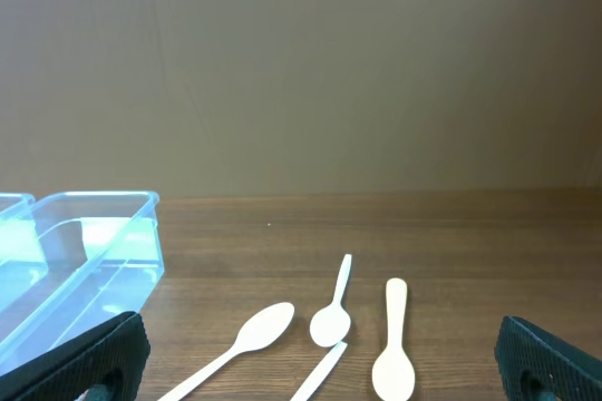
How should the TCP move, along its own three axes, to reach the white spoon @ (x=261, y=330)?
Left by 58 millimetres, down by 184 millimetres, forward by 188 millimetres
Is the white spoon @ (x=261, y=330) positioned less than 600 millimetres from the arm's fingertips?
Yes
